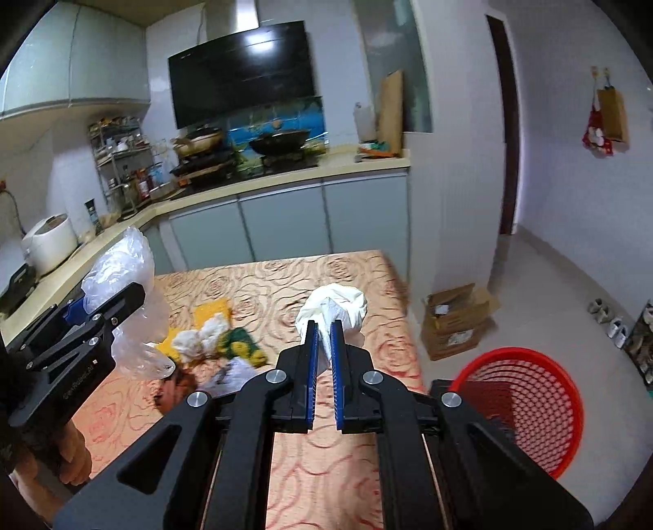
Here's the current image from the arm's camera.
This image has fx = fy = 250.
the point at [176, 379] z distance from camera: 246 millimeters.
the point at [356, 312] z distance from camera: 139 millimeters.
the point at [505, 280] z distance from camera: 1349 millimeters.
the point at [317, 462] z distance from camera: 192 millimeters.
the point at [134, 205] z distance from camera: 1023 millimeters.
the point at [292, 71] z distance from camera: 1083 millimeters.
the point at [197, 279] z-depth: 536 millimeters.
